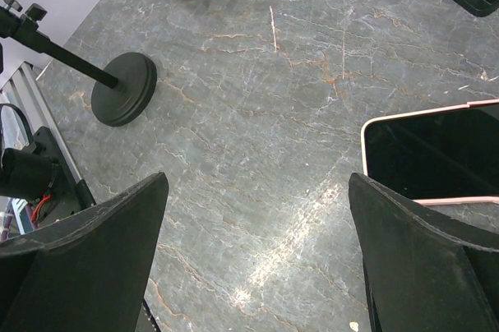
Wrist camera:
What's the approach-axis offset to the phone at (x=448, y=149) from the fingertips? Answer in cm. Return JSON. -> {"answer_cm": 6.9}
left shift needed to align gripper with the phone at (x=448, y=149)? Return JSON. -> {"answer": false}
